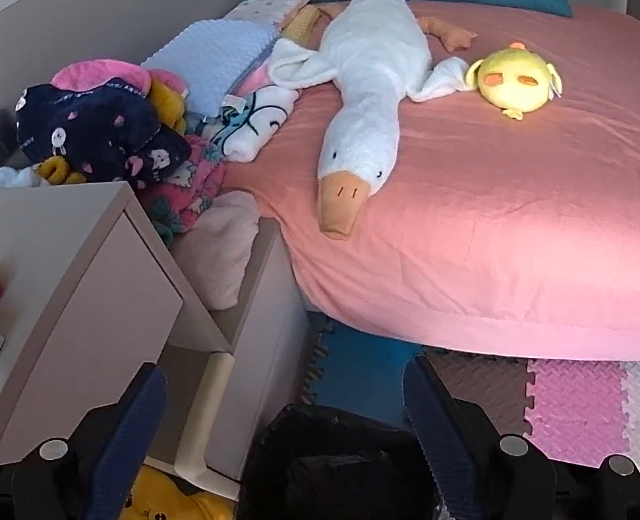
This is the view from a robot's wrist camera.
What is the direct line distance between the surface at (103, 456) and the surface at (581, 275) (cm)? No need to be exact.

The distance is about 79 centimeters.

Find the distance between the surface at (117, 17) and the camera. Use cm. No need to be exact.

Somewhere near 83 centimeters.

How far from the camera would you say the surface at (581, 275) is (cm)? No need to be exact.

It's 65 centimeters away.

